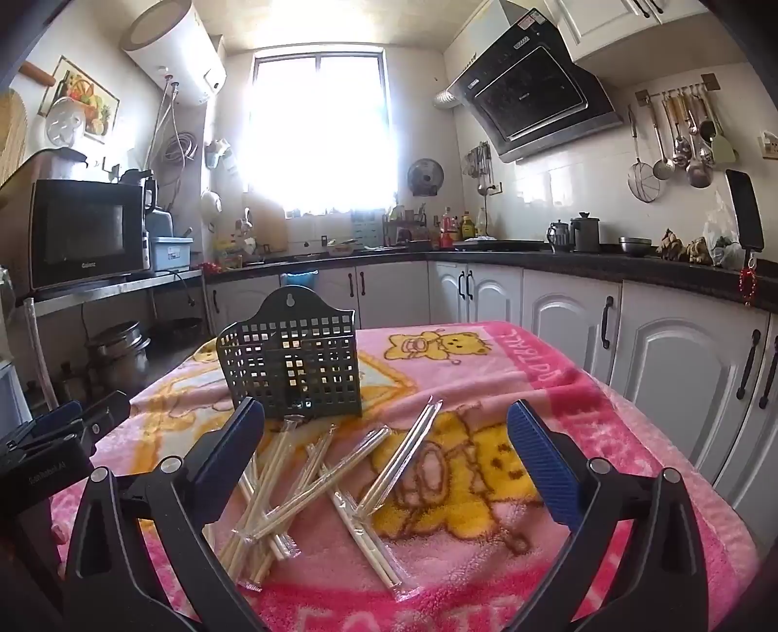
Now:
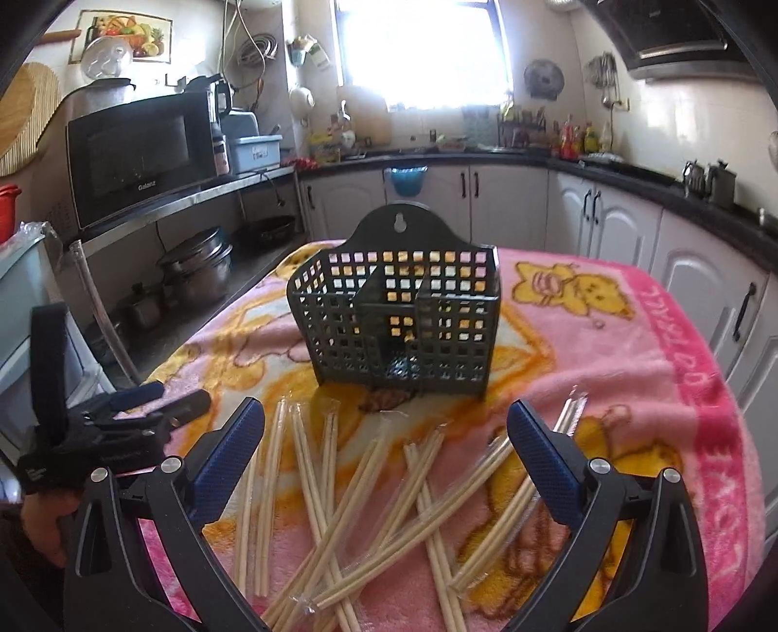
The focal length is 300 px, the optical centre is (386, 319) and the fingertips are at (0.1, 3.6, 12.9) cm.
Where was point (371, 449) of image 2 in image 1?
[282, 447]
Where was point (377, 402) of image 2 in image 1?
[284, 426]
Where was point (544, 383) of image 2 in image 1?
[407, 399]
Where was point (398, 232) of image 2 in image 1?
[289, 306]
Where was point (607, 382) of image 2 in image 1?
[461, 391]
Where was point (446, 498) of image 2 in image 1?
[339, 464]
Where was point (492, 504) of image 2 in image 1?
[376, 470]
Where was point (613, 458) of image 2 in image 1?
[471, 433]
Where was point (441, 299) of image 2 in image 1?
[319, 341]
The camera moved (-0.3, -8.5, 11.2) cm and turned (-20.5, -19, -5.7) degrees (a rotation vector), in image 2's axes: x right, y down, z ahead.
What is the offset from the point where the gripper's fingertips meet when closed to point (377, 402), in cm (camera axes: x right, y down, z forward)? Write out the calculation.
Same point in image 1: (284, 426)
Lens distortion: too large to triangulate
Depth by eye ≈ 27.4 cm
Right of the camera ≈ -0.8 cm
Down from the camera ≈ 7.8 cm
Offset = (right, down, depth) - fingertips = (-0.8, 7.8, 27.4) - (0.1, 3.6, 12.9) = (-0.9, 4.2, 14.5) cm
Would the fingertips close on that exact spot? no
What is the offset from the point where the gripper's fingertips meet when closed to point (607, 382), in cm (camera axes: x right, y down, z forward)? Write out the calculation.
Same point in image 1: (461, 391)
Lens distortion: too large to triangulate
Depth by eye ≈ 23.5 cm
Right of the camera ≈ 22.3 cm
Down from the camera ≈ 6.4 cm
Offset = (right, down, depth) - fingertips = (22.3, 6.4, 23.5) - (0.1, 3.6, 12.9) = (22.2, 2.8, 10.6) cm
Would the fingertips close on that exact spot? no
